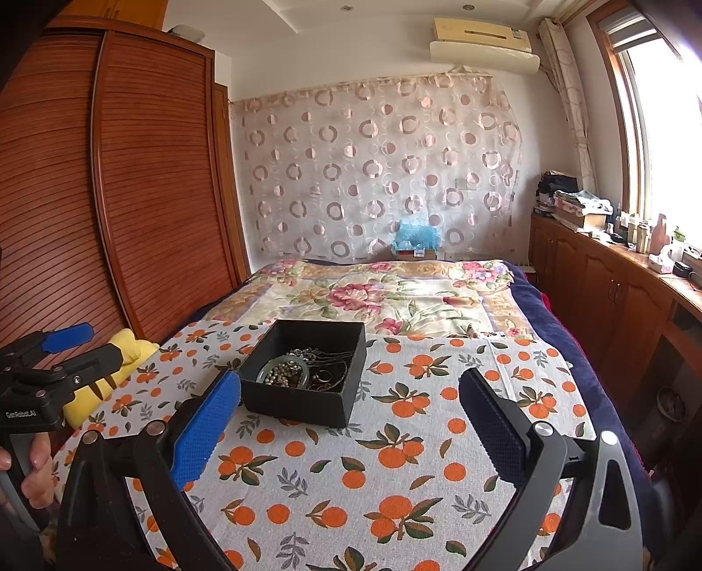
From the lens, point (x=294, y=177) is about 2023 mm away.
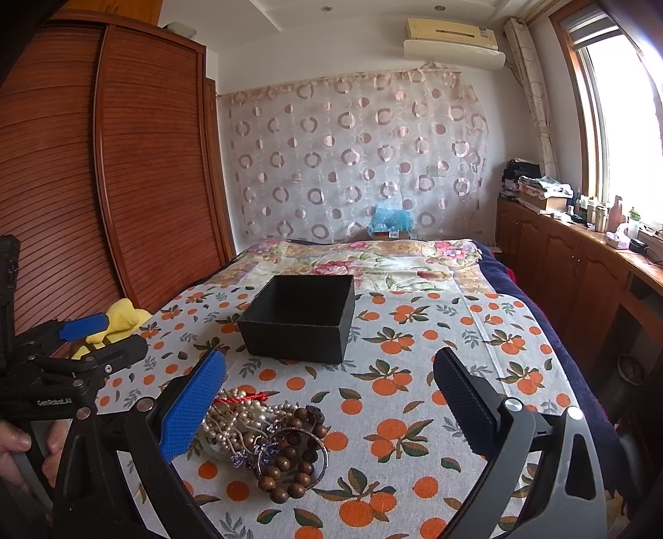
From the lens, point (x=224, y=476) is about 163 mm away.
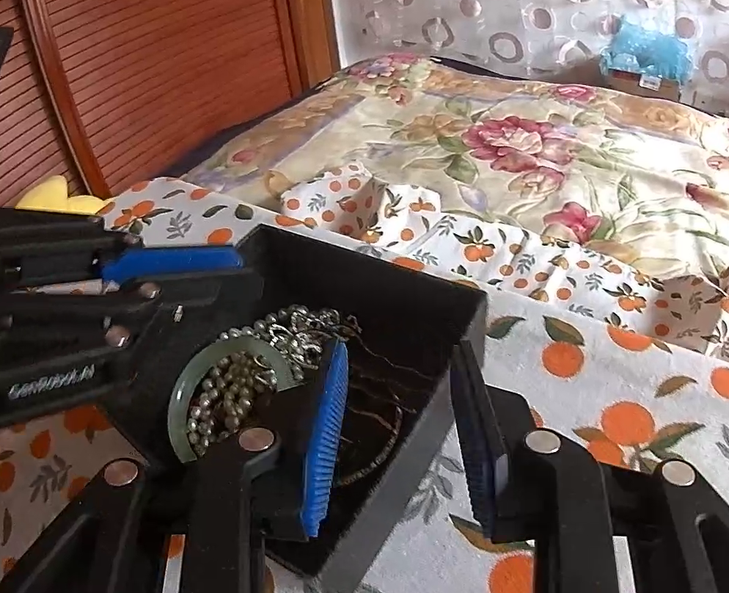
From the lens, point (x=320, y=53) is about 1974 mm away.
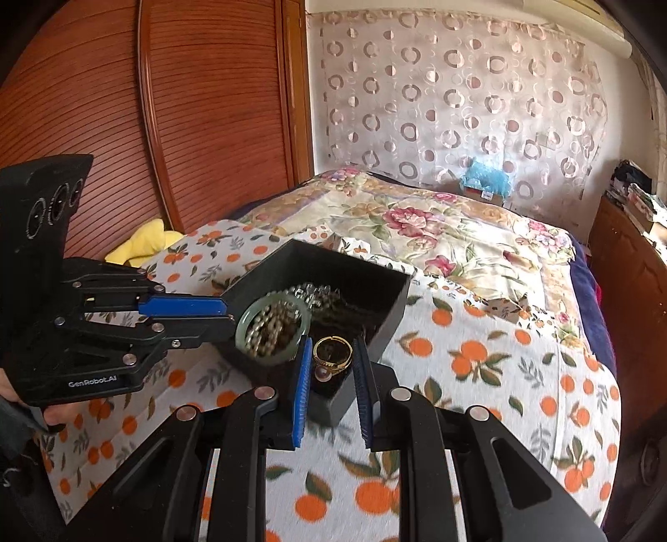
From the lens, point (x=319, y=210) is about 1040 mm away.
